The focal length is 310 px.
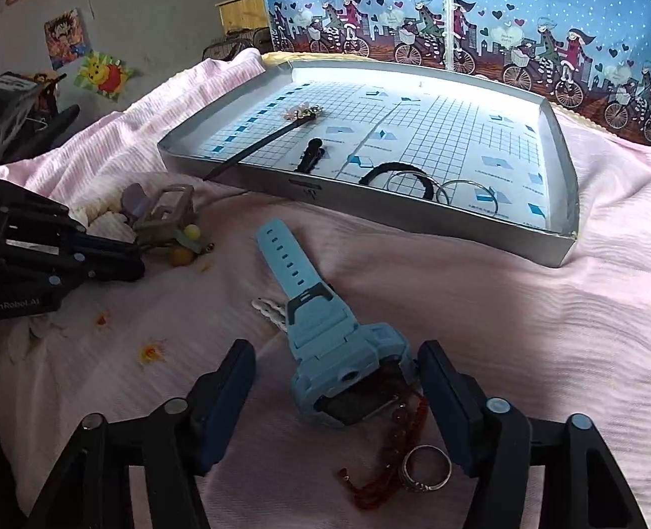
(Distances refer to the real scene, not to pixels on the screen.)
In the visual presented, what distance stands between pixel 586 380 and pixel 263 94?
0.431 m

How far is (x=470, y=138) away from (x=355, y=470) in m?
0.269

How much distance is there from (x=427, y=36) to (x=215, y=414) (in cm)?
106.2

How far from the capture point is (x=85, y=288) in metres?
0.143

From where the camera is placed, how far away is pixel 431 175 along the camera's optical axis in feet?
0.700

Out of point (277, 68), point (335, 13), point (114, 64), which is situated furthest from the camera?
point (114, 64)

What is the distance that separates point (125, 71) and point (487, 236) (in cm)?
229.3

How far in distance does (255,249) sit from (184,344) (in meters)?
0.072

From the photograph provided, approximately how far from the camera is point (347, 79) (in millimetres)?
354

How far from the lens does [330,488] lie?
0.286 ft

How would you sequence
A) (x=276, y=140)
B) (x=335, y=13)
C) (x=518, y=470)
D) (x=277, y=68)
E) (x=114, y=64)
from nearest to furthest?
(x=518, y=470) < (x=276, y=140) < (x=277, y=68) < (x=335, y=13) < (x=114, y=64)

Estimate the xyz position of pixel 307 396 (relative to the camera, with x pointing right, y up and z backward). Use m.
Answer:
(-0.006, -0.040, -0.088)

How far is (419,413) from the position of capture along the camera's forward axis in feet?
0.369

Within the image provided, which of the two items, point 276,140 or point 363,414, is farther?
point 276,140

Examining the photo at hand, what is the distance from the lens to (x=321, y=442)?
0.105m

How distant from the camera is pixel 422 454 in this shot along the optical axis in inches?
3.93

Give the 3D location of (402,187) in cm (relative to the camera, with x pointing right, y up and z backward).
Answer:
(5.4, 5.4, -20.9)

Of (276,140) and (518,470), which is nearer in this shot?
(518,470)

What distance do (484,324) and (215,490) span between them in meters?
0.137

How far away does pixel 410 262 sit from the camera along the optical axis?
0.160 meters

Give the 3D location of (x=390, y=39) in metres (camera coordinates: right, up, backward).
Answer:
(0.208, 0.753, -0.811)

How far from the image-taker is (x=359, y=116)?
28.7 centimetres

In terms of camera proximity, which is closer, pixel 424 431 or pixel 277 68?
pixel 424 431
